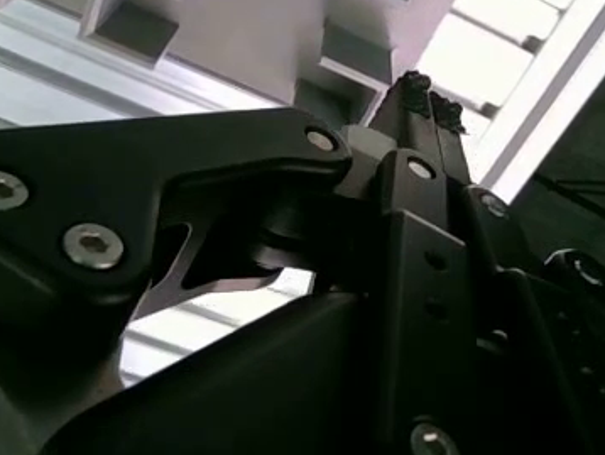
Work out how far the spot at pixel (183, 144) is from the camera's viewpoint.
98mm

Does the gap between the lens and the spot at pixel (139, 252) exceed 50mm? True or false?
true

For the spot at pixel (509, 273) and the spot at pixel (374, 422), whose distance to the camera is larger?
the spot at pixel (509, 273)

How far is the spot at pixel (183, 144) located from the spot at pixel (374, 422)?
50mm

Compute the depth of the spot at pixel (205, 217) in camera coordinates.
100mm

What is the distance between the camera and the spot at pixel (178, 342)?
451mm

